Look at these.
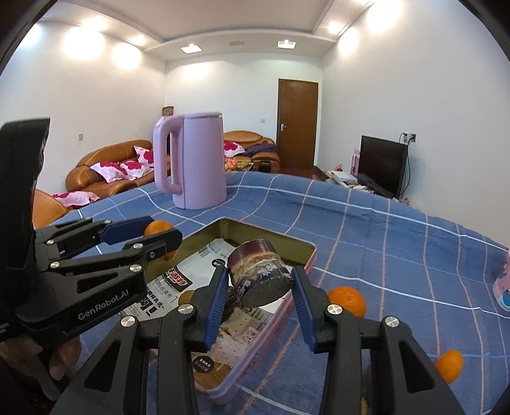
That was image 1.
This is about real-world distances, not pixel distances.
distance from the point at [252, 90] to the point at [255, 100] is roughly 26.0 cm
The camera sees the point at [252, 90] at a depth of 372.1 cm.
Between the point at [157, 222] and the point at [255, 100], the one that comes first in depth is the point at [157, 222].
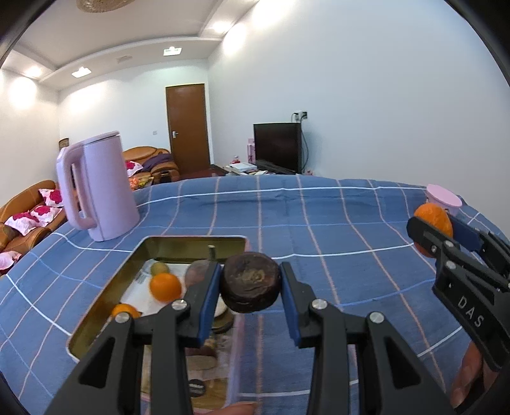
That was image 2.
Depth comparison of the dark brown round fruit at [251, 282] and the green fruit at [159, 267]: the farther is the green fruit.
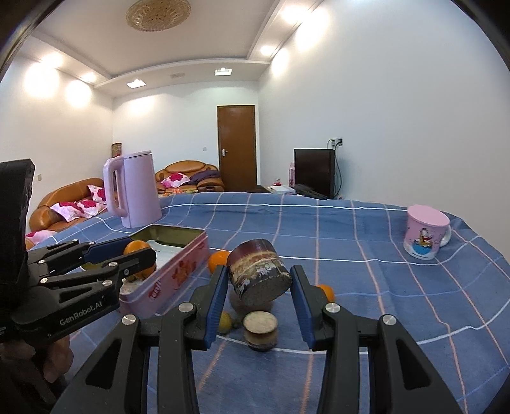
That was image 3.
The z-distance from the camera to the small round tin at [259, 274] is 10.0 cm.
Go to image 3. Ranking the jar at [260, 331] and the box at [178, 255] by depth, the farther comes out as the box.
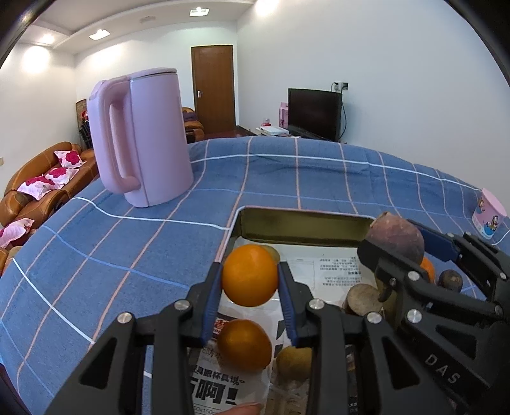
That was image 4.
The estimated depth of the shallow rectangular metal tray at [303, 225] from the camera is 19.6 cm.
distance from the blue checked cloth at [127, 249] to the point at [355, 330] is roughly 23.9 cm
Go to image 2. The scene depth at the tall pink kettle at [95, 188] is 28.6 cm.
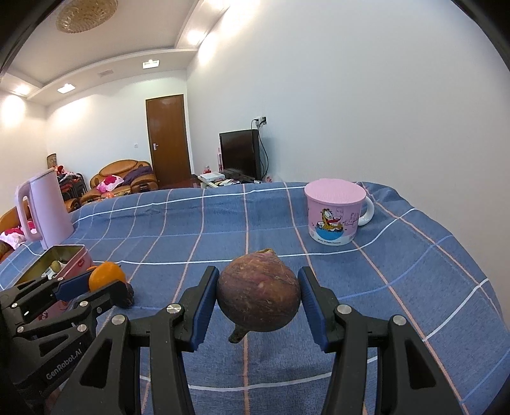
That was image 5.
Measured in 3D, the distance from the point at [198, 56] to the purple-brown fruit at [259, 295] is 389.5 cm.
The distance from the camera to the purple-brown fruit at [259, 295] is 9.0 cm.
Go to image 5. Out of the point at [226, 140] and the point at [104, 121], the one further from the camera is the point at [104, 121].
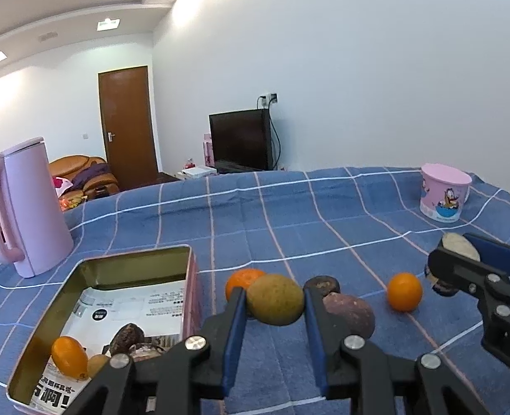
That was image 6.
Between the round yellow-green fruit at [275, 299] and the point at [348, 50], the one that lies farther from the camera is the point at [348, 50].
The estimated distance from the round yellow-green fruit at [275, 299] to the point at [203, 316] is 14.5 cm.
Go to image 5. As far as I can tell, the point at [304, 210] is 37.8 cm from the camera.
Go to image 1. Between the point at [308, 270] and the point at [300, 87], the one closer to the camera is the point at [308, 270].
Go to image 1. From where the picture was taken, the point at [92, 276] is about 7.1 cm away.
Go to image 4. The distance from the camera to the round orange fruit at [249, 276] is 10.3 cm.
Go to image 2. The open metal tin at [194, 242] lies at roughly 24.6 cm from the camera.
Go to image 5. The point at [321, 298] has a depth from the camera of 8.3 cm.
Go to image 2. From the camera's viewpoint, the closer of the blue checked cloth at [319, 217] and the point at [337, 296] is the point at [337, 296].
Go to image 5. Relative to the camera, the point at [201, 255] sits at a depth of 29.0 cm.
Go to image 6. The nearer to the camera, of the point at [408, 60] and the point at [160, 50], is the point at [408, 60].
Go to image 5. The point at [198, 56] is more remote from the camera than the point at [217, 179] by 34.4 cm.
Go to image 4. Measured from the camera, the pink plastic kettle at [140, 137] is 22.5 cm away.
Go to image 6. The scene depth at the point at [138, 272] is 26.6 cm.
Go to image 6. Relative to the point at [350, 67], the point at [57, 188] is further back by 139.8 cm.
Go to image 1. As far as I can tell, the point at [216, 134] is 40.1 cm from the camera.
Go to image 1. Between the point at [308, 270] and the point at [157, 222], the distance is 15.5 cm.
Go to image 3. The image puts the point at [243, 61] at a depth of 278.9 cm.
